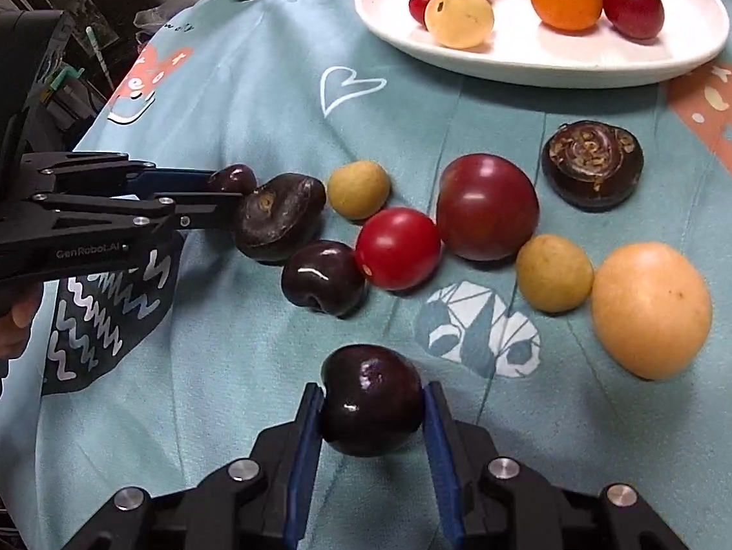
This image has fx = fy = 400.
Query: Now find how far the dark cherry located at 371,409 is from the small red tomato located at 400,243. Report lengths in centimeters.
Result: 6.0 cm or so.
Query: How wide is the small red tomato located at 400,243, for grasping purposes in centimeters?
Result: 3.1 cm, roughly.
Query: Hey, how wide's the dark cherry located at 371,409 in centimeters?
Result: Around 2.9 cm across.
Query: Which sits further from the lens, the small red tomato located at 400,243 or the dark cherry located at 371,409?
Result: That would be the small red tomato.
